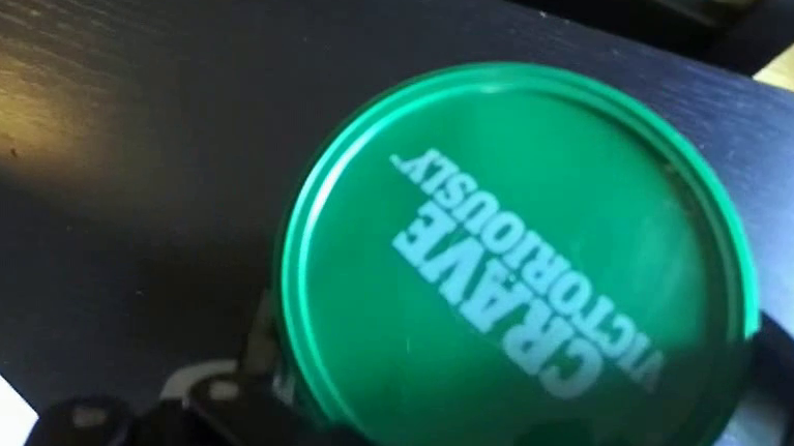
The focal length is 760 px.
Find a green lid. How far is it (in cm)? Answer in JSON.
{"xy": [520, 284], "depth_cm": 14.1}
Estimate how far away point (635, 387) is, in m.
0.136
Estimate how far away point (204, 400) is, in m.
0.114
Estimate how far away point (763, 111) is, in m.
0.377
